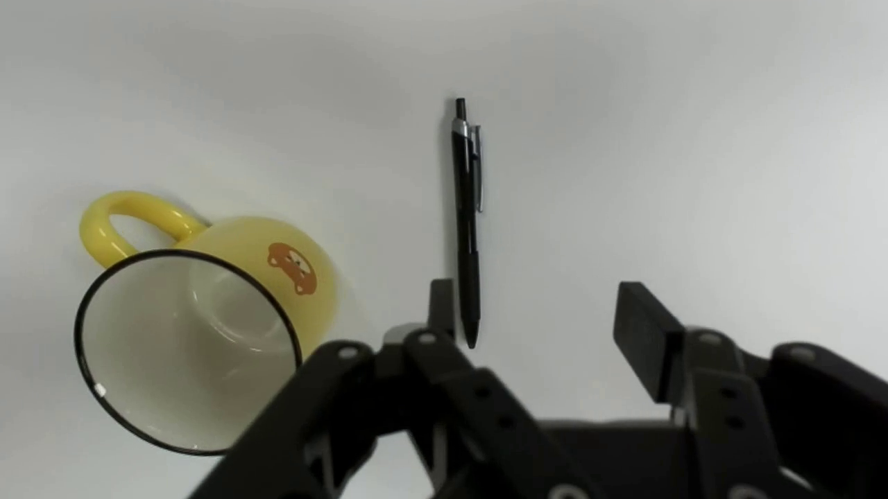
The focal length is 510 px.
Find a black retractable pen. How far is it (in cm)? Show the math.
Location: (467, 229)
Edge pixels: (464, 98), (474, 347)
Span in pixels = √((474 − 464)² + (347 − 98)²) = 249 px
Physical span ≈ 13.9 cm
Distance = focal length × physical span / span in pixels = 510 × 13.9 / 249 = 28.5 cm
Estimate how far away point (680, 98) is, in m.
0.26
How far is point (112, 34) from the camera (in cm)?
25.7
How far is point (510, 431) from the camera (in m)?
0.09
